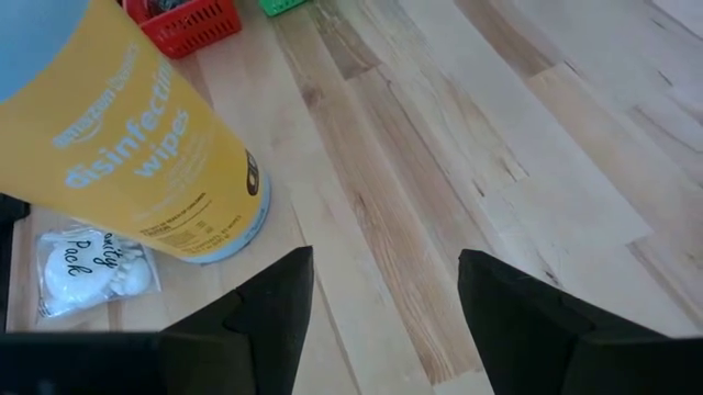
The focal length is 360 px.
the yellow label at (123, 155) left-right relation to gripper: Left
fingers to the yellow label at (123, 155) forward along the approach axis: 7.1 cm
